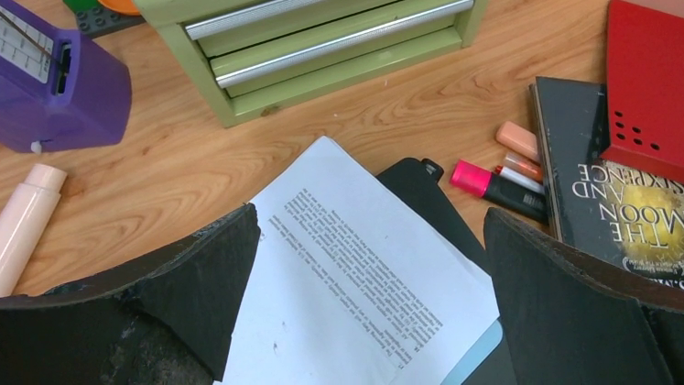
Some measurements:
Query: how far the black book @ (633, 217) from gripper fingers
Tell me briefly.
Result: My estimate: 28.8 centimeters.
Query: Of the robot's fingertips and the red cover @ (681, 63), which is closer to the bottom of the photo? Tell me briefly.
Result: The robot's fingertips are closer to the bottom edge than the red cover @ (681, 63).
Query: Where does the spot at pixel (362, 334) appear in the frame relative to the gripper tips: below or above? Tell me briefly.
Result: The spot at pixel (362, 334) appears below the gripper tips in the frame.
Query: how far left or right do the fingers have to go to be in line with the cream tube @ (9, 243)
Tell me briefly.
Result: Best guess: 30.0 centimeters left.
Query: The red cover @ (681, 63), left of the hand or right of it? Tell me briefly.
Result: Right, as far as I can tell.
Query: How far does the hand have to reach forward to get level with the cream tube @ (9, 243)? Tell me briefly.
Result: Something like 7.4 centimeters.
